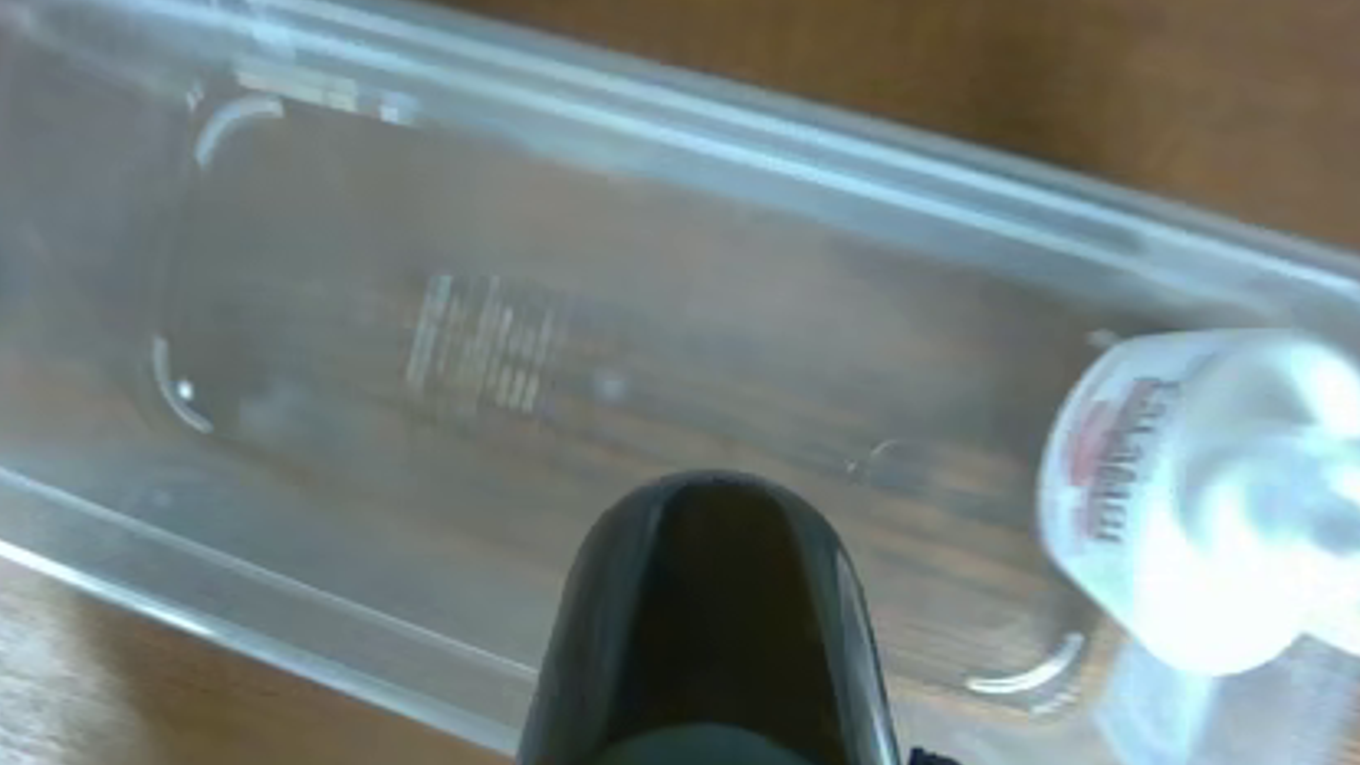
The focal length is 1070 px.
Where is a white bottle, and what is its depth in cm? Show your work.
Position in the image: (1256, 526)
Edges: (1287, 333), (1287, 645)
Size in the image = 645 − 333 = 312 px
Actual size ≈ 5.3 cm
Depth = focal length × actual size ÷ size in the image = 1070 × 5.3 ÷ 312 = 18.2 cm
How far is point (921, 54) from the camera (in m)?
0.28
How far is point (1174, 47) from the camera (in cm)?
26.8
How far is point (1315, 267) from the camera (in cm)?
26.6
